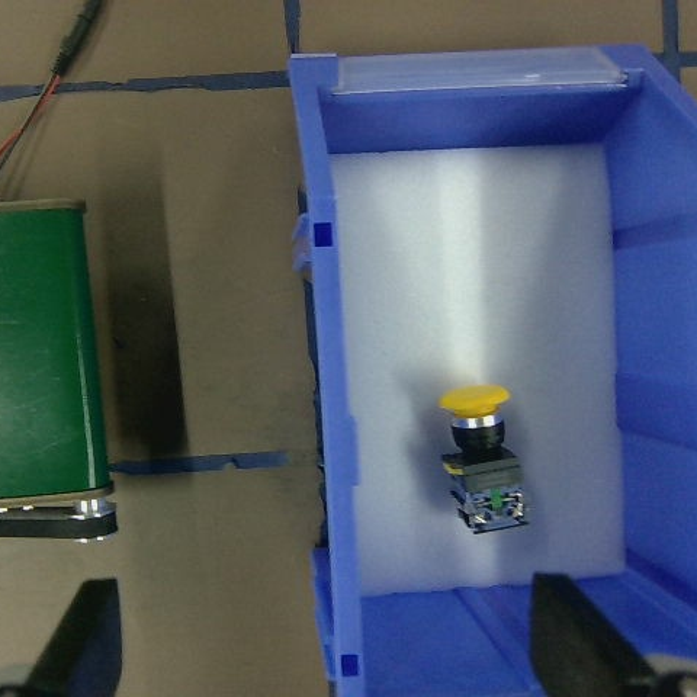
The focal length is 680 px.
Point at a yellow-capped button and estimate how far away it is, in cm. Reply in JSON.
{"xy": [477, 400], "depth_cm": 37.6}
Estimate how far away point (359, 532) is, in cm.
40.4
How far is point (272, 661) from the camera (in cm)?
43.9
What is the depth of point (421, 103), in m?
0.36
